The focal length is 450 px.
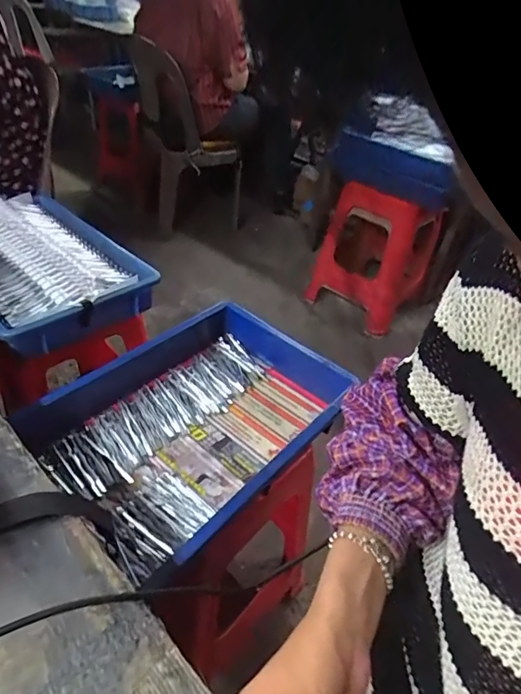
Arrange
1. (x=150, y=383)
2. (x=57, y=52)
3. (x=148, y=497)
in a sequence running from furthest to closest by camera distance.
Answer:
(x=57, y=52)
(x=150, y=383)
(x=148, y=497)

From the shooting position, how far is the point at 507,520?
0.25m

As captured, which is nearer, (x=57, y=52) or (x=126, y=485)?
(x=126, y=485)

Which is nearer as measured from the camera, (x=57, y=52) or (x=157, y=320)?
(x=157, y=320)

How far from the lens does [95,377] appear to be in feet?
2.07

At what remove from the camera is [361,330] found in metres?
1.71

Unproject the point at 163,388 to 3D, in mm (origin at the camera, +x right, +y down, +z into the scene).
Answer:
(-151, 65, 705)

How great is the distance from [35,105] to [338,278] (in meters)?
1.10

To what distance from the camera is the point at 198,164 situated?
1810mm

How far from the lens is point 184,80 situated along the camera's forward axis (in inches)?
65.98

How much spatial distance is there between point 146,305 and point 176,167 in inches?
49.67

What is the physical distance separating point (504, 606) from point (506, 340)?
152 mm

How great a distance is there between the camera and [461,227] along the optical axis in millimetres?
1690

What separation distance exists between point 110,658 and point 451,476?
301 mm

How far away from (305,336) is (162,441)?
1097mm

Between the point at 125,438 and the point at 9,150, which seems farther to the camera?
the point at 9,150

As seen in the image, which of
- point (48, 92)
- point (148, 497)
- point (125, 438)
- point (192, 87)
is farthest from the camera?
point (192, 87)

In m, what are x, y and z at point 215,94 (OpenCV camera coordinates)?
(-0.176, -0.986, 1.772)

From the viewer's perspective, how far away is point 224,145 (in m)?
1.92

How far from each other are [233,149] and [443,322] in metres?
1.87

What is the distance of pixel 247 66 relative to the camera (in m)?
1.82

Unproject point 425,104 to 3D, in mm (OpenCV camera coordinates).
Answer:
(567, -833, 1560)

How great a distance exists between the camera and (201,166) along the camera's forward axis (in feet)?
5.98
